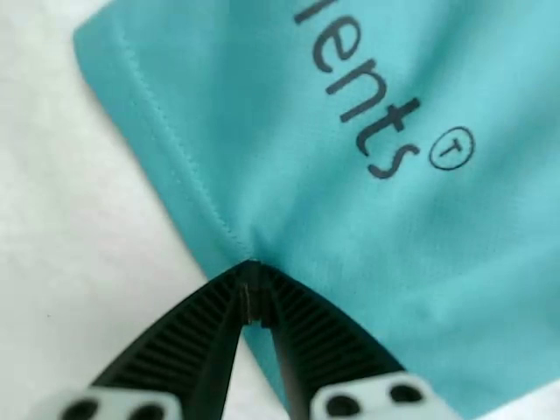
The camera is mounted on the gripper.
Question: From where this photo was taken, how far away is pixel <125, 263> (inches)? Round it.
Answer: Maybe 5 in.

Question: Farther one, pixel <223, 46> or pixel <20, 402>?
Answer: Farther: pixel <20, 402>

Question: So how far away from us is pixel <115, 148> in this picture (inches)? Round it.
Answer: Depth: 5 in.

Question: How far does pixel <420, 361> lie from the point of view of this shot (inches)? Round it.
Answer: I'd estimate 5 in.

